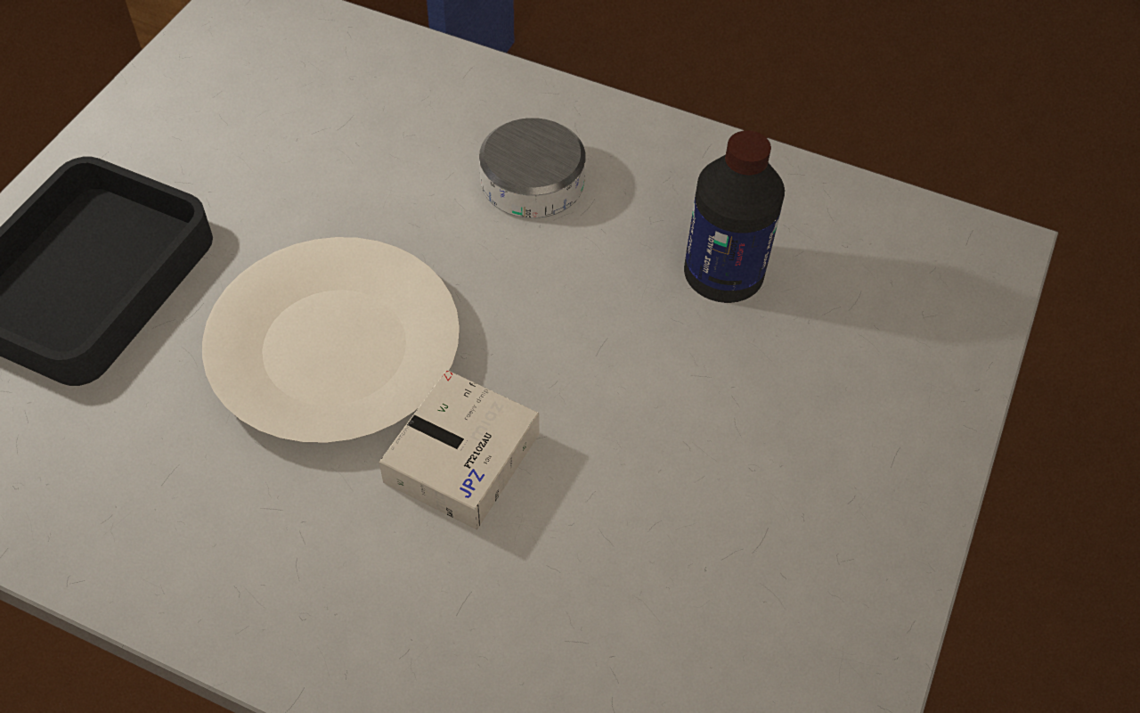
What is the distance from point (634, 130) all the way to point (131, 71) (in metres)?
0.44

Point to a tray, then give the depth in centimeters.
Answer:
(92, 266), 92.5 centimeters

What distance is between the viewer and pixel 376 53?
1077 millimetres

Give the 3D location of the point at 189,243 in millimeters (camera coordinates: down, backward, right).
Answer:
(-85, -913, -287)

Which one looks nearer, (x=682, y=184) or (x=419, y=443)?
(x=419, y=443)

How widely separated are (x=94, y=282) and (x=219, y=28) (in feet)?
0.98

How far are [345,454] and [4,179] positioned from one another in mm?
1707

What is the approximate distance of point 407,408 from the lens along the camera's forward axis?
839mm

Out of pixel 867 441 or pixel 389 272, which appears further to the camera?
pixel 389 272

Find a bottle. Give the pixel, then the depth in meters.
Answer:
(734, 221), 0.849 meters

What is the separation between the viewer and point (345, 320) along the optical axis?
0.90m

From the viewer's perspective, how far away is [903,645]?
76.7 centimetres

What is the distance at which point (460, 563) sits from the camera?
79.2cm

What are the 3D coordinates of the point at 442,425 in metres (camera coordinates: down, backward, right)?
(0.047, -0.819, -0.086)

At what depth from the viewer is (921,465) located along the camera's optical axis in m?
0.84

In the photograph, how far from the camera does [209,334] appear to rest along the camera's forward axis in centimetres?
87.1

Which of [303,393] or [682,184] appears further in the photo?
[682,184]

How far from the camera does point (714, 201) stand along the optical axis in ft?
2.79

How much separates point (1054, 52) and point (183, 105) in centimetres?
204.3
